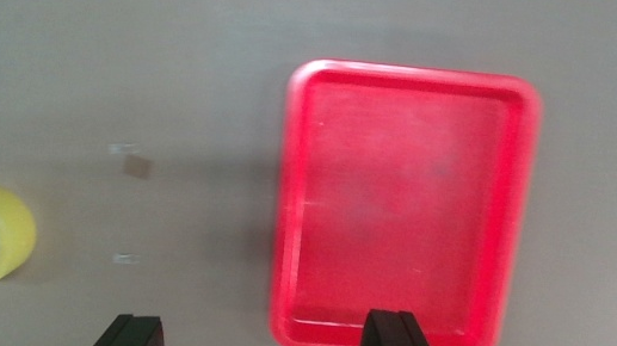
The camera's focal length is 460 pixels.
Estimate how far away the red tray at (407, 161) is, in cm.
50.6
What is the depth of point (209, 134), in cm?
51.6
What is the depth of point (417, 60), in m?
0.50
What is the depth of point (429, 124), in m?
0.51
